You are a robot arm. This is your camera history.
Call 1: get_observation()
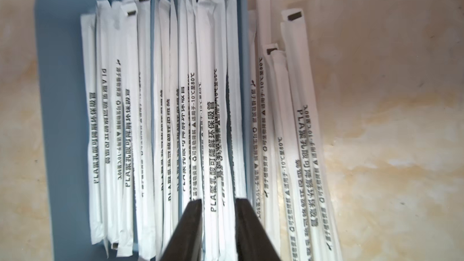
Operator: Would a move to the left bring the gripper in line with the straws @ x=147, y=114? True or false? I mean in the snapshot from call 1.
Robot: true
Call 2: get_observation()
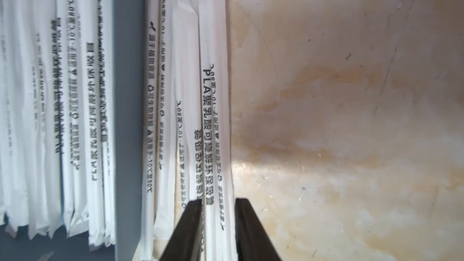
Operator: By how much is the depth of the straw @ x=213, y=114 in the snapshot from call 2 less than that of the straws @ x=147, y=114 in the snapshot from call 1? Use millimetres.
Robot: 51 mm
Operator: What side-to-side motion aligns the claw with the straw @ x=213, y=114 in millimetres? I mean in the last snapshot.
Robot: left 1 mm
